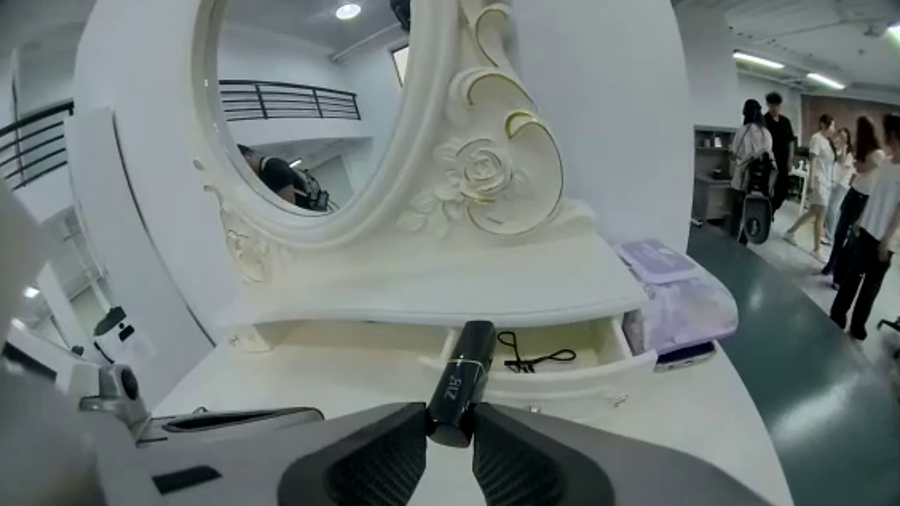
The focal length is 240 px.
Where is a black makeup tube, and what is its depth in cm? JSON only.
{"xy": [458, 374], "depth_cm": 11.6}
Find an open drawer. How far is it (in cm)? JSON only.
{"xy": [583, 380], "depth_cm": 13.6}
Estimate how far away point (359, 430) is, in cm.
7.5
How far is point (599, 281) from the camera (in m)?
0.185
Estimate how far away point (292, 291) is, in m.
0.396
